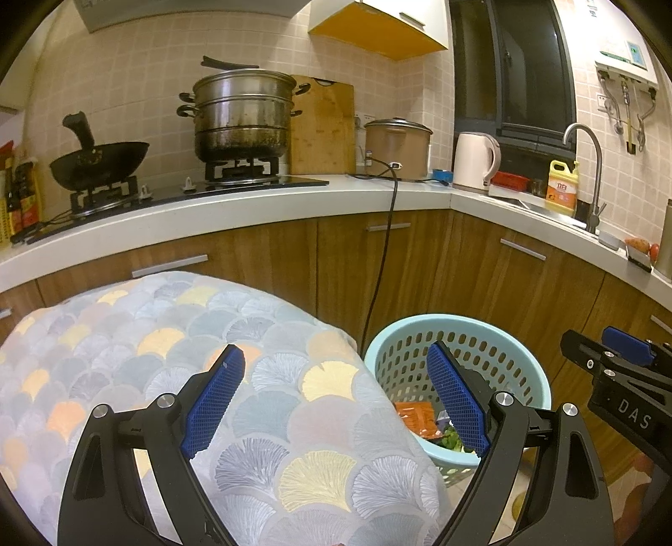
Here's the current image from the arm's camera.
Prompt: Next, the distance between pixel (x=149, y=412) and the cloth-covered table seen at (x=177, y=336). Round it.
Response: 0.22 m

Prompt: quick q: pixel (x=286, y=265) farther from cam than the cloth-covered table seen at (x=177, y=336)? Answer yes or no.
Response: yes

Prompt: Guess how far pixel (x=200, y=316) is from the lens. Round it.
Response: 0.27 m

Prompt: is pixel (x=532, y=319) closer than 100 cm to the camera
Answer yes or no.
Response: yes

